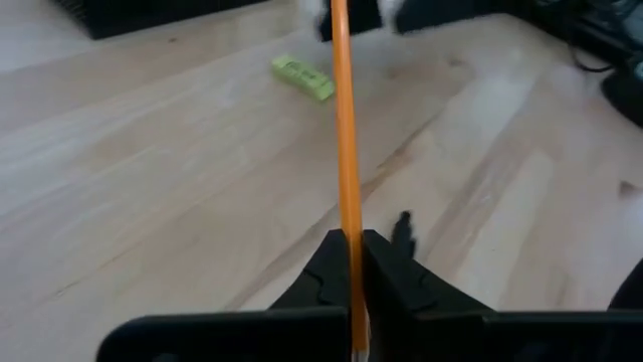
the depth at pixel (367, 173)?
Roughly 0.20 m.
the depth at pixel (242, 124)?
Roughly 0.20 m.
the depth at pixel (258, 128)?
Roughly 0.20 m.
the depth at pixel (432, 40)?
Roughly 0.34 m.
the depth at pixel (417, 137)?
Roughly 0.23 m.
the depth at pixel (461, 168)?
Roughly 0.22 m.
